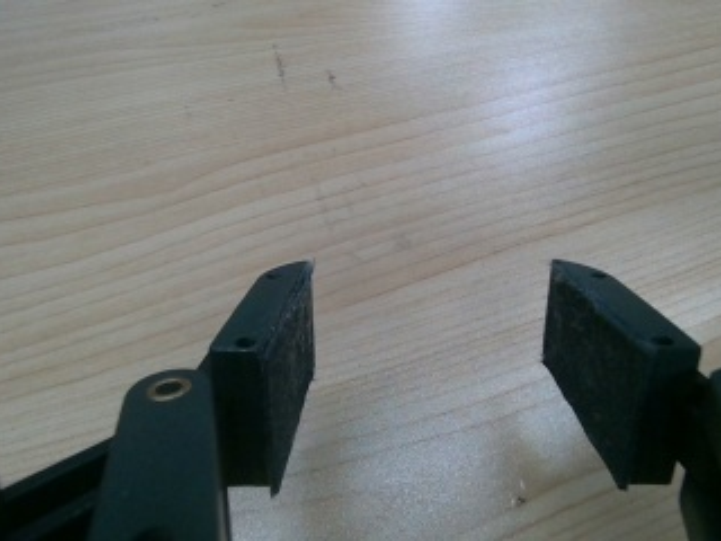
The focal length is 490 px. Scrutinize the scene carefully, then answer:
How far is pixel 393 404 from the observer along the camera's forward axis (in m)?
0.13

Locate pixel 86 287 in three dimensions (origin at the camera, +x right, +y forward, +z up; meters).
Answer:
(-0.088, 0.160, -0.005)

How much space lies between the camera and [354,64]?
8.99 inches

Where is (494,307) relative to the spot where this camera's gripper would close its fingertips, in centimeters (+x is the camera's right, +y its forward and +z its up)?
(2.5, 3.1, -0.4)

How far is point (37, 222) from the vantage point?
0.589 ft

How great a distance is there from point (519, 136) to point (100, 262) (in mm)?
160

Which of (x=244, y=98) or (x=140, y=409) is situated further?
(x=244, y=98)

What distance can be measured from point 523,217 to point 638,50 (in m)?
0.13

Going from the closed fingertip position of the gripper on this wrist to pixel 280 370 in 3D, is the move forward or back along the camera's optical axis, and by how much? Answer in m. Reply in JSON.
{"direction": "back", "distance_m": 0.034}

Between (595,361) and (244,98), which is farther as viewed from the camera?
(244,98)

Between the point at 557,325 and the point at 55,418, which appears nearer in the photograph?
the point at 557,325

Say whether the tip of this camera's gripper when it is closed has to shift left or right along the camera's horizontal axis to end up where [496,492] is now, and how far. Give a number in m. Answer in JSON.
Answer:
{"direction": "right", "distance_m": 0.018}

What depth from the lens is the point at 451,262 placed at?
0.16 meters

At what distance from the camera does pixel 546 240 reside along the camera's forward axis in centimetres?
15.8

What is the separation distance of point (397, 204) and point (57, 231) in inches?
4.73

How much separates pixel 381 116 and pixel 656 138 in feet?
0.36

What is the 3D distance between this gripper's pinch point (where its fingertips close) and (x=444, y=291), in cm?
3.8

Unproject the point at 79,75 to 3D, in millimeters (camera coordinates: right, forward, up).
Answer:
(-133, 237, 93)

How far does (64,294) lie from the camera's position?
0.16 meters

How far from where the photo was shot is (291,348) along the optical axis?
0.281 ft

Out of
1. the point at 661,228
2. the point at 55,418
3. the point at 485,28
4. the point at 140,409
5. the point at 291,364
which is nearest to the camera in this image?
the point at 140,409

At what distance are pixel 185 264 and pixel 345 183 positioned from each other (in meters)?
0.06

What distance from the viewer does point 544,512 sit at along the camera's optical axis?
0.363 ft

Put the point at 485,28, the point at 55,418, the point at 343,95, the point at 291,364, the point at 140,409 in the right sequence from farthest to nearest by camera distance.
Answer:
the point at 485,28
the point at 343,95
the point at 55,418
the point at 291,364
the point at 140,409

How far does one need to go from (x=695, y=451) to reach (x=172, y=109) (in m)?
0.22

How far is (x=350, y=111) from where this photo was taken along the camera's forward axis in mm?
207

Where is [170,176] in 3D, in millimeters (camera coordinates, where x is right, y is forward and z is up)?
(-72, 189, 36)
